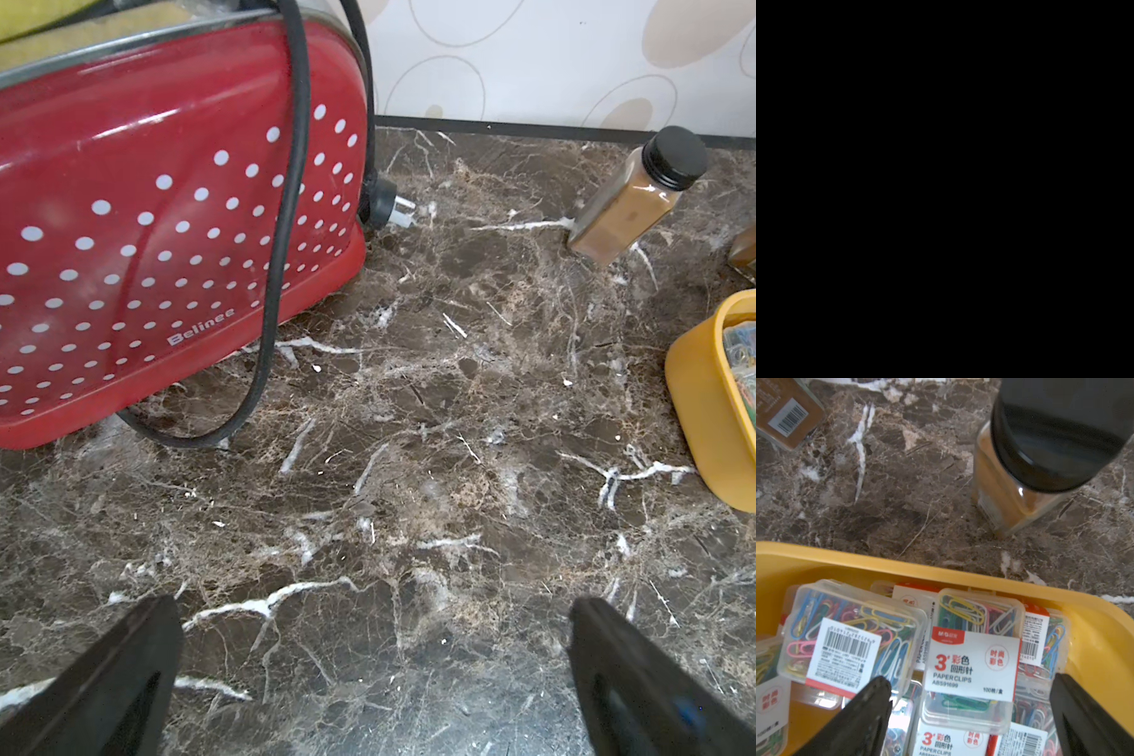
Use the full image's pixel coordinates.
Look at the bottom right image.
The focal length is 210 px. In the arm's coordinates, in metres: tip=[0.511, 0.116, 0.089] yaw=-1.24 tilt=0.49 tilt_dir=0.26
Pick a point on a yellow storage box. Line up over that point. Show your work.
Yellow storage box: pixel (1111, 646)
Going straight down, the gripper lands at: (971, 665)
Error right in the picture ≈ 0.083 m
Error up in the picture ≈ 0.008 m
Picture right, in the arm's axes = (cos(yaw), sin(yaw)) = (cos(-1.24), sin(-1.24)) = (0.325, -0.946)
Picture up, in the arm's axes = (-sin(yaw), cos(yaw)) = (0.946, 0.325)
Move = error right × picture right + error up × picture up = 0.083 × (0.325, -0.946) + 0.008 × (0.946, 0.325) = (0.035, -0.076) m
Target = tip + move = (0.511, 0.116) + (0.035, -0.076) = (0.546, 0.040) m
Distance to move = √(0.035² + (-0.076)²) = 0.084 m
Lined up before moving (within 0.02 m)? 0.084 ≥ 0.02, so no
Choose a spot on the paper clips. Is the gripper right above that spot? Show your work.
Paper clips: pixel (852, 639)
Going straight down, the gripper lands at: (971, 665)
Error right in the picture ≈ -0.064 m
Error up in the picture ≈ 0.013 m
Picture right, in the arm's axes = (cos(yaw), sin(yaw)) = (cos(-1.24), sin(-1.24)) = (0.325, -0.946)
Picture up, in the arm's axes = (-sin(yaw), cos(yaw)) = (0.946, 0.325)
Move = error right × picture right + error up × picture up = -0.064 × (0.325, -0.946) + 0.013 × (0.946, 0.325) = (-0.009, 0.065) m
Target = tip + move = (0.511, 0.116) + (-0.009, 0.065) = (0.502, 0.181) m
Distance to move = √((-0.009)² + 0.065²) = 0.066 m
Lined up (within 0.02 m)? 0.066 ≥ 0.02, so no
